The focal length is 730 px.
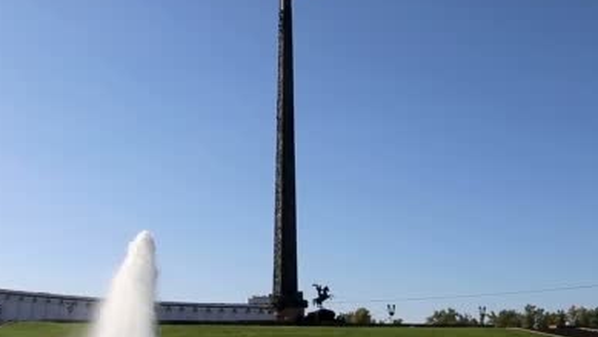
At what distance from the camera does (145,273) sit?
1055 inches

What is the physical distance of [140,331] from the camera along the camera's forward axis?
25516 millimetres

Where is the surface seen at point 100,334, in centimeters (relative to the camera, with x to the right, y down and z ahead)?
(-722, 605, 2621)

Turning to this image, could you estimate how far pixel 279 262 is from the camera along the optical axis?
6283cm

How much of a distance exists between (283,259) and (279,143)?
10526mm

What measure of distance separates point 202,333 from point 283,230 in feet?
43.9

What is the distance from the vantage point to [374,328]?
57.1 meters

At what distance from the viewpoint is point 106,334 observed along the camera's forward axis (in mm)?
25821

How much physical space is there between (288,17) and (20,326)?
121 feet

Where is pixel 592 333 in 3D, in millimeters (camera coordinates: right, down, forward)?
(22293, 12531, 56782)

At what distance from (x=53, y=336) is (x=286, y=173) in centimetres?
2384

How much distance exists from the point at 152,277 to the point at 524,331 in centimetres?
3742

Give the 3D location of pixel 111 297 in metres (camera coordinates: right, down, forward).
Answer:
(-7.00, 4.82, 26.87)

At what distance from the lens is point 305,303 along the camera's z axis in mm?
62838

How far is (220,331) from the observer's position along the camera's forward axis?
5370 centimetres

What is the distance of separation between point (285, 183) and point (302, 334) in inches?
643

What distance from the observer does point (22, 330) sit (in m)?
55.6

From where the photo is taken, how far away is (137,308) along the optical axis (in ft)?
85.3
